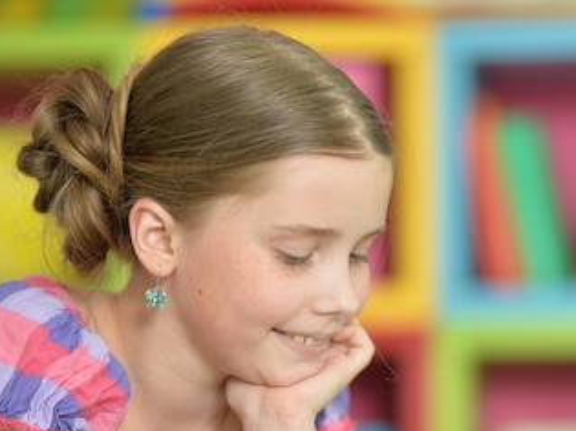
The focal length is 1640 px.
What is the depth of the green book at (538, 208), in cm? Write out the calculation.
Opposite edges: (515, 111), (551, 282)
Actual size ~ 27.7 cm
Size in the image = sqrt((551 - 515)**2 + (282 - 111)**2) = 175 px
Distance = focal length * actual size / size in the image = 1640 * 27.7 / 175 = 259.6 cm
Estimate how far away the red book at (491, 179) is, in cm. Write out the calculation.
Opposite edges: (483, 95), (502, 284)
Actual size ~ 30.1 cm
Size in the image = sqrt((502 - 483)**2 + (284 - 95)**2) = 190 px
Distance = focal length * actual size / size in the image = 1640 * 30.1 / 190 = 259.8 cm
